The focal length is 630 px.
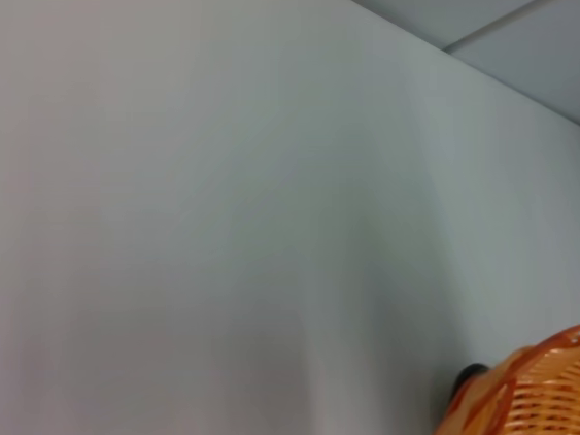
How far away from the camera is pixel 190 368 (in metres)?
0.23

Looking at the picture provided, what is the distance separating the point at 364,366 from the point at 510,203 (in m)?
0.22

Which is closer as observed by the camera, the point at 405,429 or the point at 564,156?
the point at 405,429

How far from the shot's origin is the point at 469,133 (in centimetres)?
43.6

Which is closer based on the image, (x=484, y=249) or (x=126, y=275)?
(x=126, y=275)

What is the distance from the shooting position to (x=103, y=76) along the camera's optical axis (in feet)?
0.79

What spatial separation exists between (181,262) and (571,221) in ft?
1.32

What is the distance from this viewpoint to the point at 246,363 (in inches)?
9.85

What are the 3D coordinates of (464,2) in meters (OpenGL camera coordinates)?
(0.115, 0.142, -0.421)

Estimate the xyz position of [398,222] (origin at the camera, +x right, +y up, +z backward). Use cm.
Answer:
(5.8, -0.3, -33.9)

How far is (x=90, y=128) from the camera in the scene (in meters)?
0.23

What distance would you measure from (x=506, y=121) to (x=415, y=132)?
13.9cm

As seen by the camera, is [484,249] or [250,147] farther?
[484,249]

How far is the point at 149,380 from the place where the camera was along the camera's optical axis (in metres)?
0.23

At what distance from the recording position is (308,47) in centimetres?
32.9

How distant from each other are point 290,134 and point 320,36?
0.07 m

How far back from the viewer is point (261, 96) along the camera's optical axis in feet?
0.95
